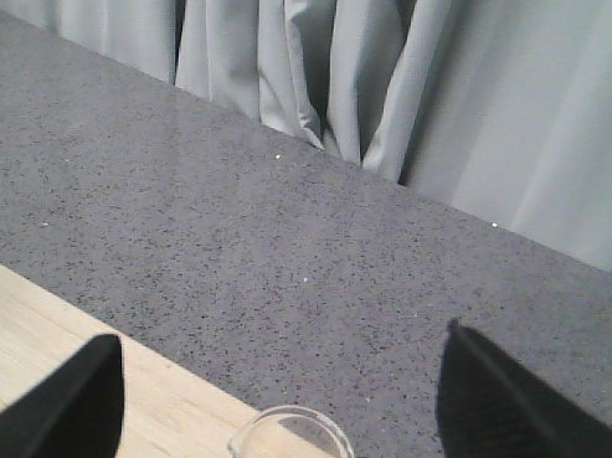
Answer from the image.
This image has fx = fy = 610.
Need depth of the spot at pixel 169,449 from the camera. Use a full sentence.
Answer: From the lens, the spot at pixel 169,449 is about 30.6 centimeters away.
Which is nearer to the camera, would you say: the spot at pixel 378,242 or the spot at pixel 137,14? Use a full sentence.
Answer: Comparing the spot at pixel 378,242 and the spot at pixel 137,14, the smaller distance from the camera belongs to the spot at pixel 378,242.
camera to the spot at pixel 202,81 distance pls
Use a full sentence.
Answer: The spot at pixel 202,81 lies at roughly 67.1 centimeters from the camera.
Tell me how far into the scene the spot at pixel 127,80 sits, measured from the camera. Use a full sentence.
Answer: The distance from the camera to the spot at pixel 127,80 is 68.5 centimeters.
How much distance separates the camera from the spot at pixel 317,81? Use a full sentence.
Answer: In camera coordinates, the spot at pixel 317,81 has a depth of 59.9 centimeters.
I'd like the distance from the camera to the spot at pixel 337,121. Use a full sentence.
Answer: The estimated depth of the spot at pixel 337,121 from the camera is 59.9 centimeters.
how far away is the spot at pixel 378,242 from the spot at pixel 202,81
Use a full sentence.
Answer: A string stretched from the spot at pixel 202,81 to the spot at pixel 378,242 would measure 29.5 centimeters.
